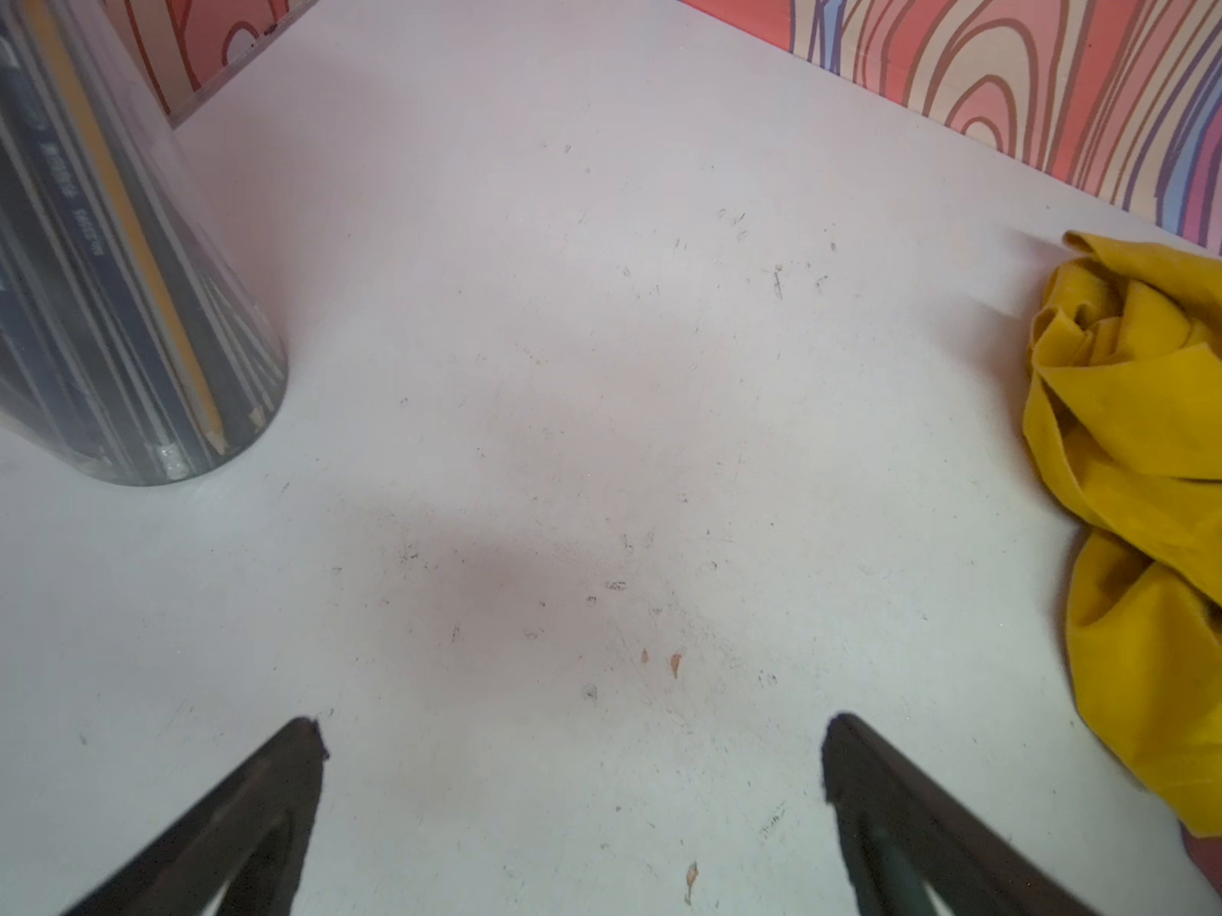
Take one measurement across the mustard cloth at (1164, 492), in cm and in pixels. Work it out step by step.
Actual size ~ 24.6 cm
Opposite edges: (1164, 246), (1164, 798)
Size in pixels = 798 - 246 = 552 px
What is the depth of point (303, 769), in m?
0.093
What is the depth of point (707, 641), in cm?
20.5
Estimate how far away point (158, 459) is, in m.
0.179
